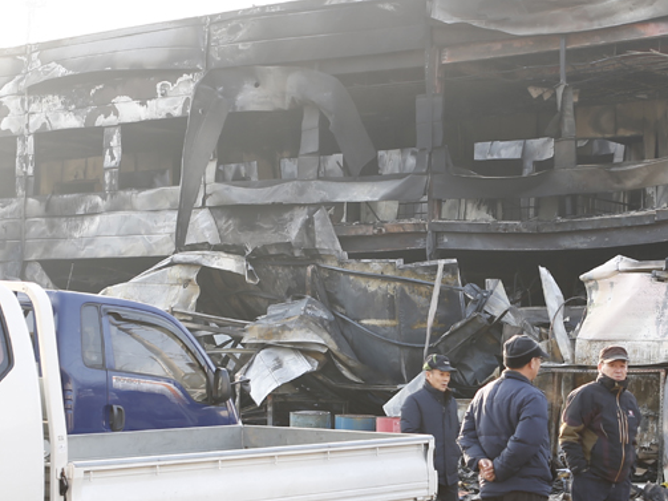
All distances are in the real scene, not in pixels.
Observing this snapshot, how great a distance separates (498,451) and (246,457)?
1465 millimetres

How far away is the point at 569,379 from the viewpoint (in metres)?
15.9

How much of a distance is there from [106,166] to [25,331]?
2290 cm

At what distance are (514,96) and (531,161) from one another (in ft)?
9.24

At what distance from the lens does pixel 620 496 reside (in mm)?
7417

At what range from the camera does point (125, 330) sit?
31.4 ft

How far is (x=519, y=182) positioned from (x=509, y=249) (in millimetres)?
1366

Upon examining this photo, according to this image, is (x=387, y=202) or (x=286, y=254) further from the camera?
(x=387, y=202)

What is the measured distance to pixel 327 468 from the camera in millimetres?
7282

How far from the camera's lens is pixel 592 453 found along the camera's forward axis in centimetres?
728

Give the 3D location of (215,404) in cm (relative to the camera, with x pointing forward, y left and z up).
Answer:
(963, 92, -121)

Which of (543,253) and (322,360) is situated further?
(543,253)

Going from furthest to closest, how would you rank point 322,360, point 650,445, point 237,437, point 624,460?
point 322,360
point 650,445
point 237,437
point 624,460

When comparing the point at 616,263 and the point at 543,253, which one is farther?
the point at 543,253

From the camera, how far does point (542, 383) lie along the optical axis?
16.1 meters

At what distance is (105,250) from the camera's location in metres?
28.5

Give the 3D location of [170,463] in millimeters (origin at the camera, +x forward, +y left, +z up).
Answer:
(6398, 844, -1106)

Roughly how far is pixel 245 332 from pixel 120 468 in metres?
12.5

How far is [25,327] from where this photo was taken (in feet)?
20.6

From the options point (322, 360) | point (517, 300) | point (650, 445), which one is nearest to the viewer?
point (650, 445)

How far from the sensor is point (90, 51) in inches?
1132

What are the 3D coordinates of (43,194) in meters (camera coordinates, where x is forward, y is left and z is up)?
(30.66, 7.18, 1.39)

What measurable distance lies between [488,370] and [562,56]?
6887 mm
